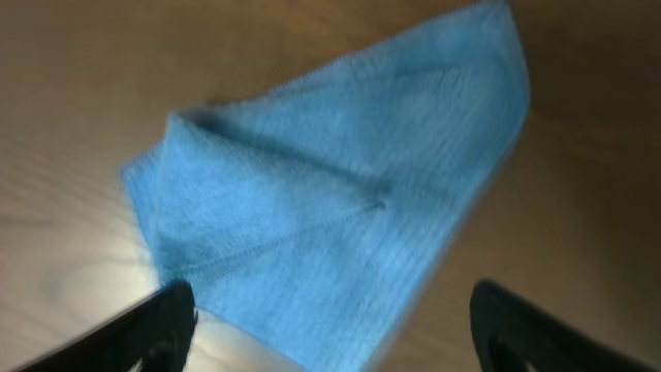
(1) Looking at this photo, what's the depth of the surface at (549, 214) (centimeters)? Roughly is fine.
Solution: The depth is 24 cm.
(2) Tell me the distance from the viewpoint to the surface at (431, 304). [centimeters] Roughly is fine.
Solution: Around 24 cm.
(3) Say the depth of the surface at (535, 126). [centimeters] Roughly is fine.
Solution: About 24 cm.
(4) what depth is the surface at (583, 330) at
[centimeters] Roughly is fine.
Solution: It's roughly 24 cm from the lens.
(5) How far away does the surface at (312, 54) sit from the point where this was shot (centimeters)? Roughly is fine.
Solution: Approximately 23 cm.
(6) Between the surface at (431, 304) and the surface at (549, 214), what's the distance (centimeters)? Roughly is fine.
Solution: Best guess: 11 cm.
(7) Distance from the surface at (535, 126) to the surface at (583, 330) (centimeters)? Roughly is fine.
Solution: Roughly 15 cm in a straight line.
